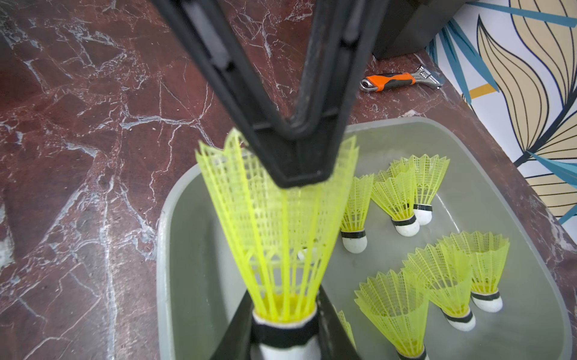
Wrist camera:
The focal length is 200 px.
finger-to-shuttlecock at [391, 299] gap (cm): 18
